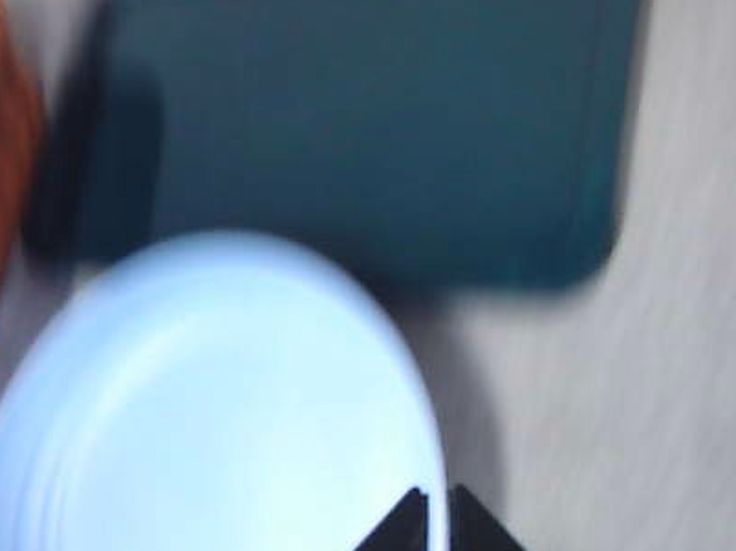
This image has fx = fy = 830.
Is pixel (x=550, y=227) nearer the camera than pixel (x=59, y=94) is?
[1] Yes
[2] No
[1] Yes
Where along the depth axis is pixel (x=533, y=328), counting from the camera?
[1] 54.3 centimeters
[2] 111.5 centimeters
[3] 26.5 centimeters
[3] 26.5 centimeters
What is the depth value of pixel (x=41, y=189)?
[1] 7.6 centimeters
[2] 22.6 centimeters
[3] 39.0 centimeters
[4] 13.1 centimeters
[3] 39.0 centimeters
Along the viewing direction, how far away is pixel (x=630, y=174)?
[1] 42.9 centimeters
[2] 26.4 centimeters
[2] 26.4 centimeters
Need depth of pixel (x=288, y=90) from the camera.
[1] 33.4 centimeters
[2] 15.6 centimeters
[1] 33.4 centimeters
Judge whether pixel (x=209, y=83) lies more than 70 centimeters away from the camera.
[1] Yes
[2] No
[2] No
